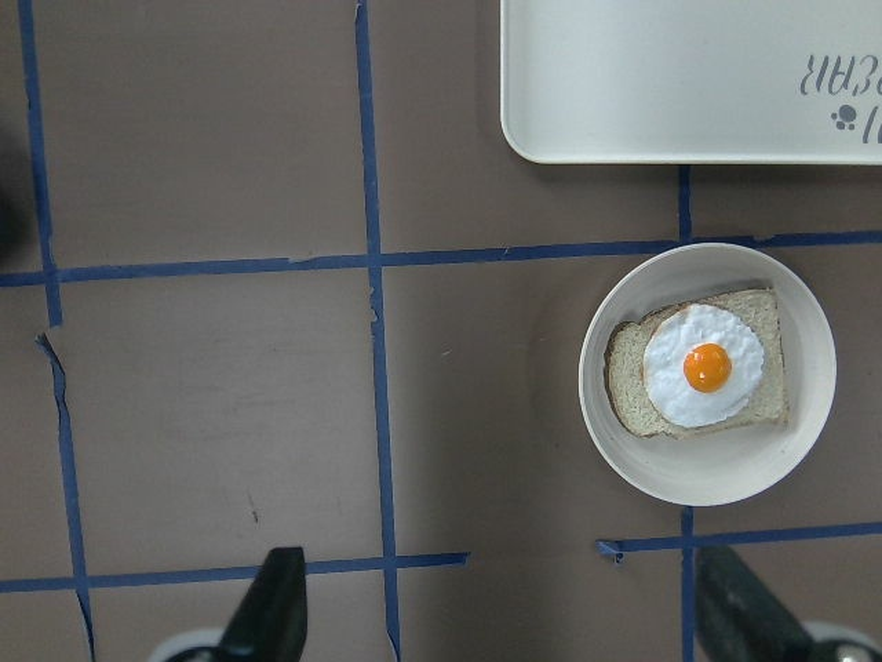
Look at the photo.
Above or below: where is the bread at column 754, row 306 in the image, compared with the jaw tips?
In the image, the bread at column 754, row 306 is above the jaw tips.
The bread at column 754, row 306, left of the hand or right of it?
Pretty sure it's right.
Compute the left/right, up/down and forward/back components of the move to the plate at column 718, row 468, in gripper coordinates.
Move 20 centimetres right, 9 centimetres down and 34 centimetres forward.
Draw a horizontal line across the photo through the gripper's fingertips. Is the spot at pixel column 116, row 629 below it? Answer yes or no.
Yes.
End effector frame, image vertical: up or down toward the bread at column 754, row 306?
In the picture, up.
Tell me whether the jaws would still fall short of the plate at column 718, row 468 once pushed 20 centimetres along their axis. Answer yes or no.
yes
